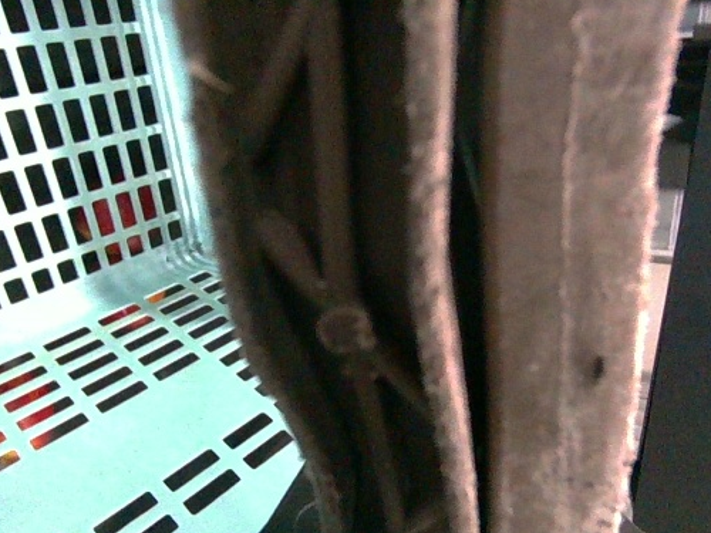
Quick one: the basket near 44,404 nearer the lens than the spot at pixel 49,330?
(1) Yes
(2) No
1

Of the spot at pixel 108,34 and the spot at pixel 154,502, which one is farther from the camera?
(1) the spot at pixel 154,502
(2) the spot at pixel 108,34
2

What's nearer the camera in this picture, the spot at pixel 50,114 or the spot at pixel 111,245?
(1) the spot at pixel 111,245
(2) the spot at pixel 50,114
2

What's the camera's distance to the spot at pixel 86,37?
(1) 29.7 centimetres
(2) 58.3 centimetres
1

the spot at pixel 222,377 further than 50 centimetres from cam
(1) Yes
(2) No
2

